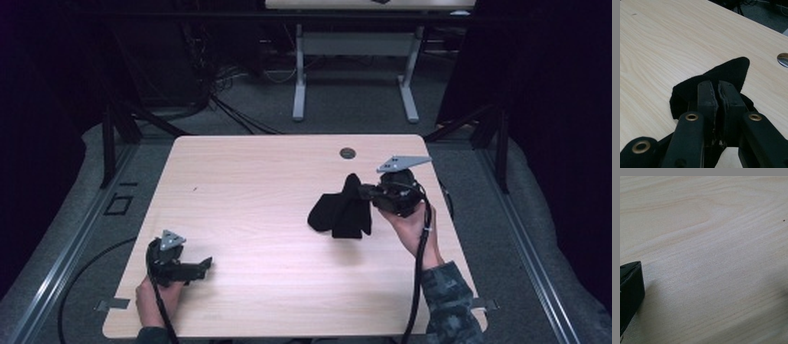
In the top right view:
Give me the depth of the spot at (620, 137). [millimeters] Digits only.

257

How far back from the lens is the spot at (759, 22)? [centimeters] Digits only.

145.8

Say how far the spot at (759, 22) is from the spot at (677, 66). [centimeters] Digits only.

137.2

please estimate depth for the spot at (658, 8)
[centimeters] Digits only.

48.5

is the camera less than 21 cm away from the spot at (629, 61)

no

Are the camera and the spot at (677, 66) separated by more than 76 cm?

no

